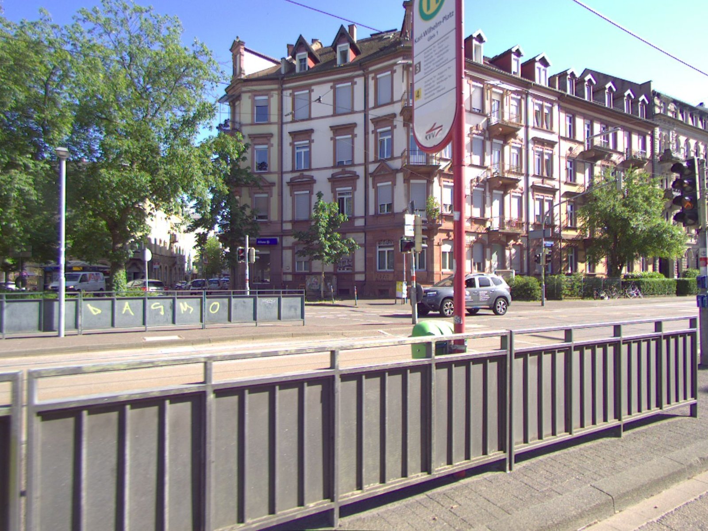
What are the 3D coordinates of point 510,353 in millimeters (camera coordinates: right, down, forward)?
(2991, 1618, 8486)

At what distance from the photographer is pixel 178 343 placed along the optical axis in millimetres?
9276

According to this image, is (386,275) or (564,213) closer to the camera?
(386,275)

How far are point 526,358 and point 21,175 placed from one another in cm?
1658

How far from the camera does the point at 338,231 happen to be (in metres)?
31.1

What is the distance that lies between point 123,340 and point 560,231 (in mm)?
35563

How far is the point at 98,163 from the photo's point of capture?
16.8m

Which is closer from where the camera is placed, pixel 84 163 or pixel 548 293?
pixel 84 163

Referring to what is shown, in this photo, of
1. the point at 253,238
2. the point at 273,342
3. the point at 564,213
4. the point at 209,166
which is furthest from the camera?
the point at 564,213

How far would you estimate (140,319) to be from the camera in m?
10.6

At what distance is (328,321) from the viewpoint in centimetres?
1416

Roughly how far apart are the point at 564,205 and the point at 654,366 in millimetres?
36574

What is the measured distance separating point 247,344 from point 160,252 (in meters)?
67.3

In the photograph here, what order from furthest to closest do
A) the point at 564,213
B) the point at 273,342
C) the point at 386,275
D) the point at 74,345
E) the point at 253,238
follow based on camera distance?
the point at 564,213 → the point at 253,238 → the point at 386,275 → the point at 273,342 → the point at 74,345

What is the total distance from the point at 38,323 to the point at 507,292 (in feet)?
52.4

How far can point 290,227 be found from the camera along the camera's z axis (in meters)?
32.3

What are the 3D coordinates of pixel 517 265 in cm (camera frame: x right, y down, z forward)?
(1251, 0, 3395)

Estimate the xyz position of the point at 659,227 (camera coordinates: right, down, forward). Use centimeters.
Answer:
(2155, -256, 3181)

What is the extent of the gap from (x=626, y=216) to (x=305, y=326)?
28858 mm

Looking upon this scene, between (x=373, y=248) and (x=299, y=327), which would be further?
(x=373, y=248)

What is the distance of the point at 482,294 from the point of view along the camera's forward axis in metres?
17.7

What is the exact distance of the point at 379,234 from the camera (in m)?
29.7

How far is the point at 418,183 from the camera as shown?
29.1 meters
